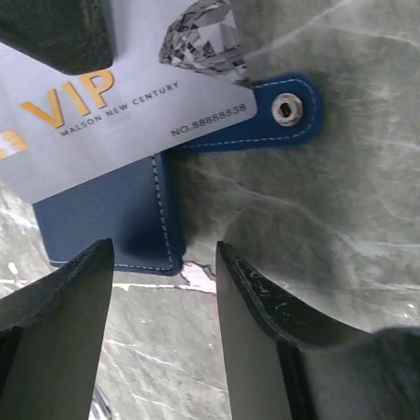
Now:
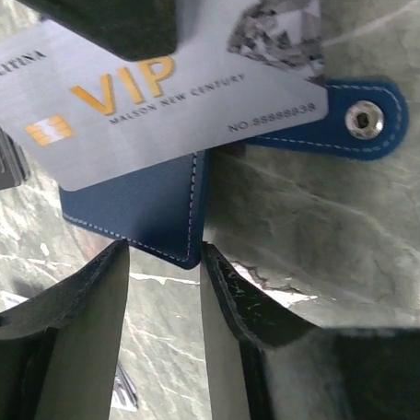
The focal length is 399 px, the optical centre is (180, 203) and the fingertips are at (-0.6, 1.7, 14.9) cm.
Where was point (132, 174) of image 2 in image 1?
[88, 183]
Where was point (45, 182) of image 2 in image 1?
[10, 202]
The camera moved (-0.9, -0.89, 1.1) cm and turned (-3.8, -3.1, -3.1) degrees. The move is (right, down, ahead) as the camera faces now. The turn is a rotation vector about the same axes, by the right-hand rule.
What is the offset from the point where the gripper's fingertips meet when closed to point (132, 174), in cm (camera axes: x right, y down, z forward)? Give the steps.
In image 1: (88, 183)
Lens distortion: small
With the camera's turn undone = (88, 183) rotated by (3.8, 3.1, 3.1) degrees = (112, 152)
Shift in y = 152 − 174 = -22 px
Pixels from centre = 152 − 203 = -51 px
Depth = (focal length × move down − pixels from centre × move ahead) / shift = (399 × (-0.89) − (-51) × 1.1) / (-22) = (-355.11 − (-56.1)) / (-22) = -299.01 / (-22) = 13.6 cm
Right of the camera = (x − centre x) × depth / focal length = (132 − 180) × 13.6 / 399 = -1.6 cm
Down from the camera = (y − centre y) × depth / focal length = (174 − 203) × 13.6 / 399 = -1.0 cm
Offset = (right, down, depth) − fingertips = (-1.6, -1.0, 13.6) − (-0.6, 1.7, 14.9) = (-1.0, -2.7, -1.3) cm
Between the fingers? no
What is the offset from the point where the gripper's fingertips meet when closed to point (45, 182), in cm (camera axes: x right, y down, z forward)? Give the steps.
In image 1: (10, 202)
Lens distortion: small
With the camera's turn undone = (10, 202) rotated by (3.8, 3.1, 3.1) degrees = (35, 167)
Shift in y = 167 − 182 = -15 px
Pixels from centre = 167 − 203 = -36 px
Depth = (focal length × move down − pixels from centre × move ahead) / shift = (399 × (-0.89) − (-36) × 1.1) / (-15) = (-355.11 − (-39.6)) / (-15) = -315.51 / (-15) = 21.0 cm
Right of the camera = (x − centre x) × depth / focal length = (45 − 180) × 21.0 / 399 = -7.1 cm
Down from the camera = (y − centre y) × depth / focal length = (182 − 203) × 21.0 / 399 = -1.1 cm
Offset = (right, down, depth) − fingertips = (-7.1, -1.1, 21.0) − (-0.6, 1.7, 14.9) = (-6.5, -2.8, 6.1) cm
Between the fingers? no
